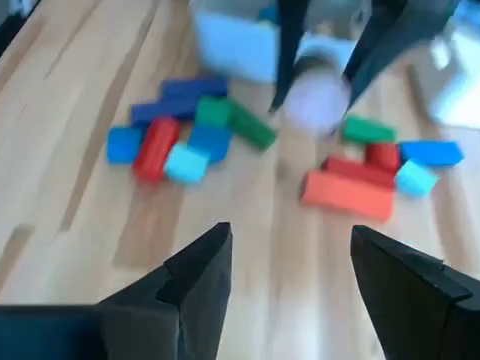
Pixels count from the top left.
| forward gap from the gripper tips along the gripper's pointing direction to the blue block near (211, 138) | 23 centimetres |
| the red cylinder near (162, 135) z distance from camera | 32 centimetres |
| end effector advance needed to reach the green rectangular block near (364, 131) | 28 centimetres |
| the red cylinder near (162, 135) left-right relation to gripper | Left |
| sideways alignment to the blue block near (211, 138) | Left: 6 centimetres |
